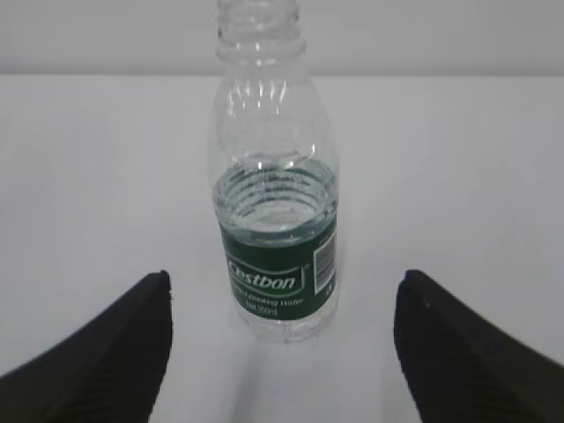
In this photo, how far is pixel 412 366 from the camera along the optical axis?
10.3cm

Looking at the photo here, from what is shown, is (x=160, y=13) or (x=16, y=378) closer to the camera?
(x=16, y=378)

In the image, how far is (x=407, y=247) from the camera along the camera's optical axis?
0.28 m

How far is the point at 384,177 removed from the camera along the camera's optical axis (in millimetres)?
349

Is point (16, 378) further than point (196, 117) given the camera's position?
No

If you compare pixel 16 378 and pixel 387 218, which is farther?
pixel 387 218

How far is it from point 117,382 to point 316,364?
0.16 meters

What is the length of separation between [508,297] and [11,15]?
2.071 ft

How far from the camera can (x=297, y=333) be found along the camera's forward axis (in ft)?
0.74

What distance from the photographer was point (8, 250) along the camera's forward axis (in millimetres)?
308

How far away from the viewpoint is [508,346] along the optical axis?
0.258 feet

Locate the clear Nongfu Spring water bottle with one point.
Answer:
(275, 203)

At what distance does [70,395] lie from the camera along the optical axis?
0.217ft

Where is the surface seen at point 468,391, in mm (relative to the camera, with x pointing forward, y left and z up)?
(79, -33, -36)

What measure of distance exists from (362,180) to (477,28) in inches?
10.40

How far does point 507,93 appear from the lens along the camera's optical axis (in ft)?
1.47

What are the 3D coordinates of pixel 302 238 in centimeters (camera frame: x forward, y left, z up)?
(18.6, -0.8, -1.8)

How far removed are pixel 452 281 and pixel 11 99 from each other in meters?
0.52
